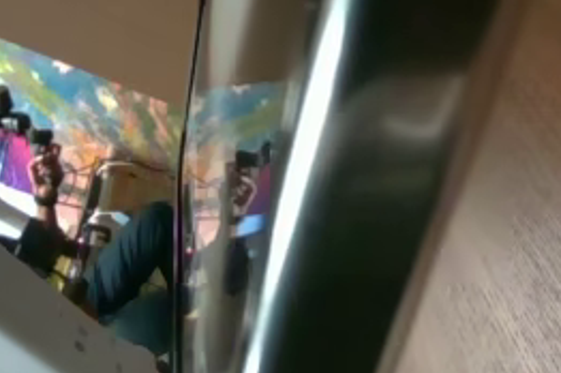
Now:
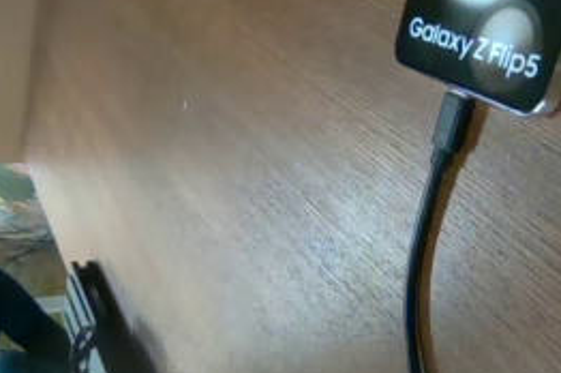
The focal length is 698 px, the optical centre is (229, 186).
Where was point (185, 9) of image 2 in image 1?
[529, 70]
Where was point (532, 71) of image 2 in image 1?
out of view
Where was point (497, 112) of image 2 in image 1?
out of view
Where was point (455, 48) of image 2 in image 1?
out of view
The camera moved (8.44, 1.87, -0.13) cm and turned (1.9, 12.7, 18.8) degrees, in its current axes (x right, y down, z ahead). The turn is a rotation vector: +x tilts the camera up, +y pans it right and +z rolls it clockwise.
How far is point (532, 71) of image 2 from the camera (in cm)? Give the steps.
Same point in image 1: out of view, so can't triangulate
Depth by eye ≈ 20.4 cm
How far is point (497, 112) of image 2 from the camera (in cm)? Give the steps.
Same point in image 1: out of view, so can't triangulate
Depth by eye ≈ 22.3 cm
